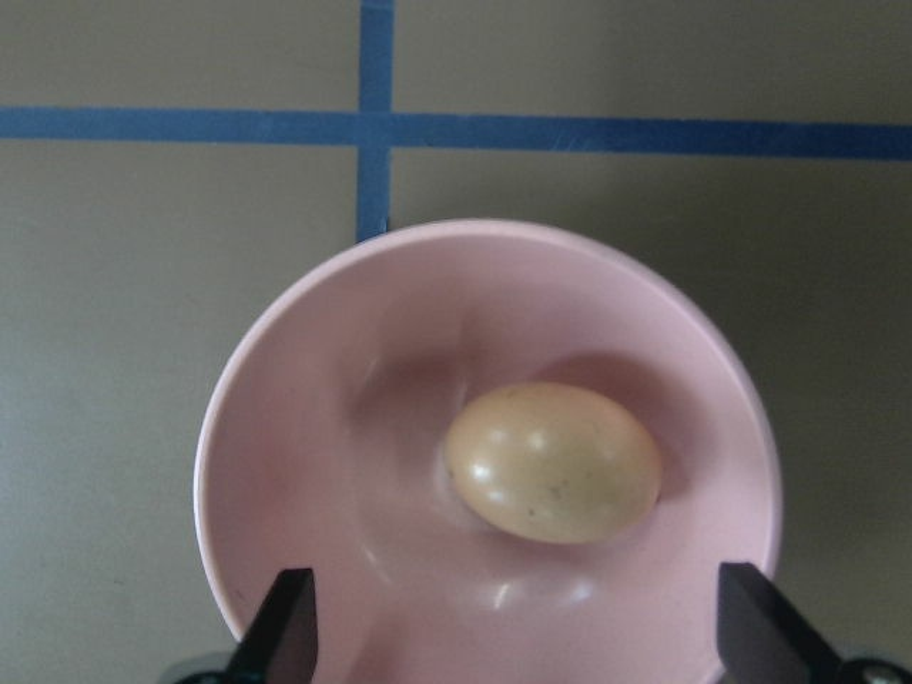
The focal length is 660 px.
The along-axis distance from the fingertips to the egg works out to 1 cm.
The gripper is lined up with the egg once it moves 1 cm right and 3 cm up.
